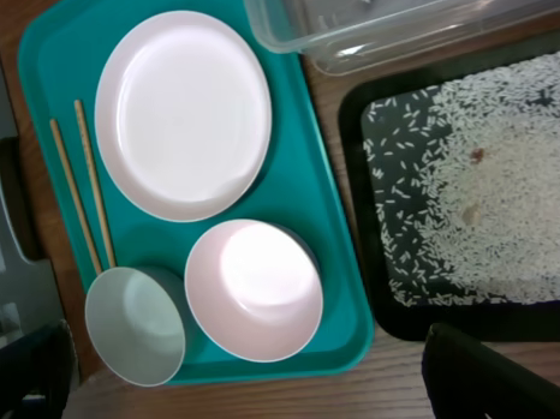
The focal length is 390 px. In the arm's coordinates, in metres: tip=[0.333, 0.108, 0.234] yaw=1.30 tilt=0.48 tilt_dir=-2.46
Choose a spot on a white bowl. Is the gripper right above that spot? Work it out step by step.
White bowl: at (254, 287)
Spot straight below the gripper: (363, 203)
Offset right in the picture ≈ -0.092 m
Offset up in the picture ≈ -0.084 m
Picture right, in the arm's axes = (cos(yaw), sin(yaw)) = (cos(1.30), sin(1.30)) = (0.267, 0.964)
Picture up, in the arm's axes = (-sin(yaw), cos(yaw)) = (-0.964, 0.267)
Move = offset right × picture right + offset up × picture up = -0.092 × (0.267, 0.964) + (-0.084) × (-0.964, 0.267) = (0.056, -0.111) m
Goal = tip + move = (0.333, 0.108) + (0.056, -0.111) = (0.389, -0.003) m
Distance to move = √(0.056² + (-0.111)²) = 0.124 m
Lined up (within 0.02 m)? 0.124 ≥ 0.02, so no
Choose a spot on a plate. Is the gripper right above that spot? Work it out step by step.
Plate: at (182, 100)
Spot straight below the gripper: (363, 203)
Offset right in the picture ≈ -0.168 m
Offset up in the picture ≈ 0.086 m
Picture right, in the arm's axes = (cos(yaw), sin(yaw)) = (cos(1.30), sin(1.30)) = (0.267, 0.964)
Picture up, in the arm's axes = (-sin(yaw), cos(yaw)) = (-0.964, 0.267)
Move = offset right × picture right + offset up × picture up = -0.168 × (0.267, 0.964) + 0.086 × (-0.964, 0.267) = (-0.128, -0.139) m
Goal = tip + move = (0.333, 0.108) + (-0.128, -0.139) = (0.205, -0.031) m
Distance to move = √((-0.128)² + (-0.139)²) = 0.189 m
Lined up (within 0.02 m)? 0.189 ≥ 0.02, so no
